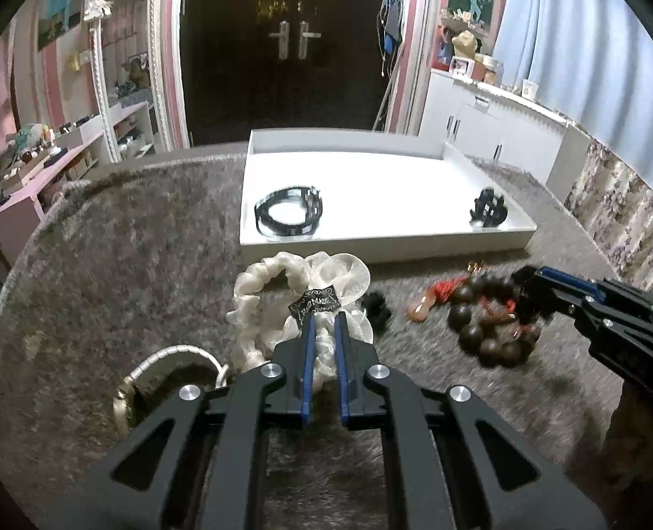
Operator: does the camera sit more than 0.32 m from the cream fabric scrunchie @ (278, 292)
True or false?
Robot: False.
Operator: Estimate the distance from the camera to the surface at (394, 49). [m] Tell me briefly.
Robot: About 1.288 m.
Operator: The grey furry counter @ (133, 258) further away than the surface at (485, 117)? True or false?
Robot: False.
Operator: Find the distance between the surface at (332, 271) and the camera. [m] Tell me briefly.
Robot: 0.152 m, roughly.
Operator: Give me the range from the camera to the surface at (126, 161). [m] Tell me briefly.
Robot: Approximately 0.343 m.
